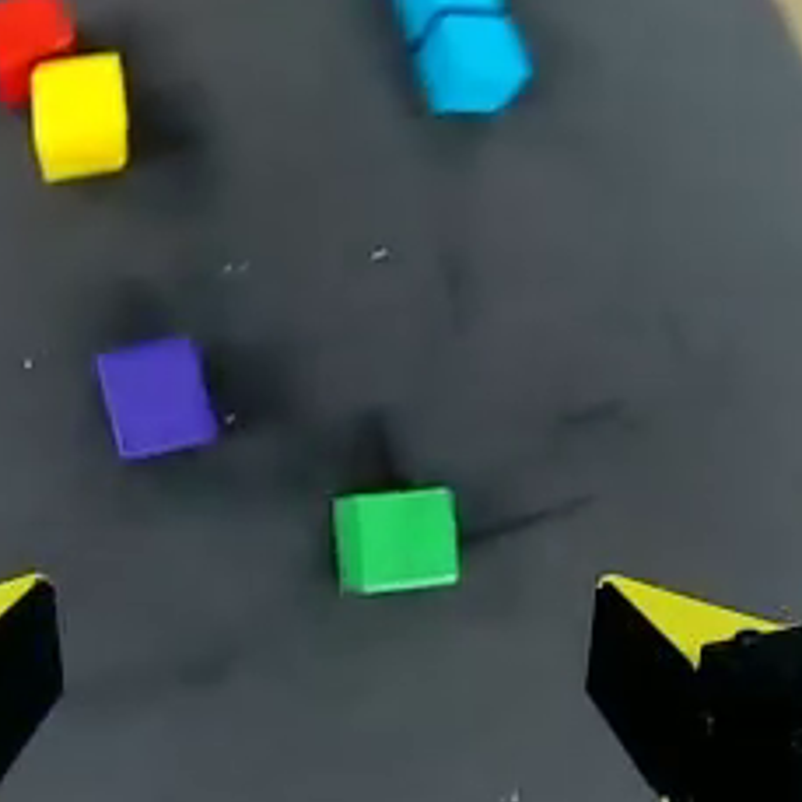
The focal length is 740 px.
[request] Quick check: width of the purple cube seen at (148, 401)? Measure in mm. No need to be exact.
[reply] I'd put it at 31 mm.
[request] In this picture, how far from the camera is the loose green cube seen at (393, 537)? Measure in mm. No need to be exact.
[reply] It's about 217 mm away.
